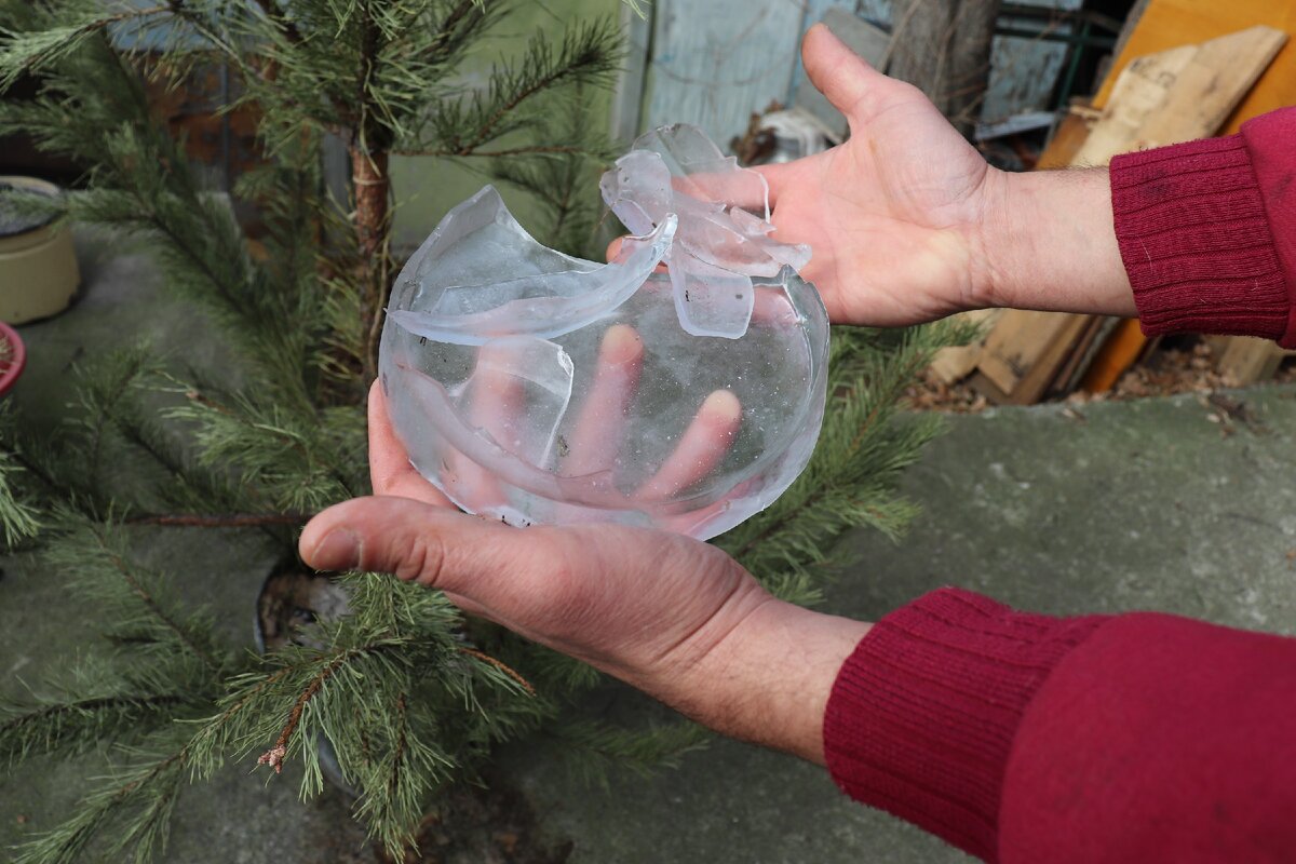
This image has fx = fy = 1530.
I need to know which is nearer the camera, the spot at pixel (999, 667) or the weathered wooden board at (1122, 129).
That's the spot at pixel (999, 667).
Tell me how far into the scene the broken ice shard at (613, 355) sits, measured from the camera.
Depth: 26.0 in.
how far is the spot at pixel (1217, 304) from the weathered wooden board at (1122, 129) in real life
Looks like 25.1 in.
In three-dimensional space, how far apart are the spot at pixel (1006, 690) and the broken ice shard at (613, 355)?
Somewhere around 9.1 in.
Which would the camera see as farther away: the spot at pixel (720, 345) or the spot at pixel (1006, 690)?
Farther: the spot at pixel (720, 345)
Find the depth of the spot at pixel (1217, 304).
Estimated at 26.7 in.
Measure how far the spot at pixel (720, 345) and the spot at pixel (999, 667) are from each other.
8.2 in
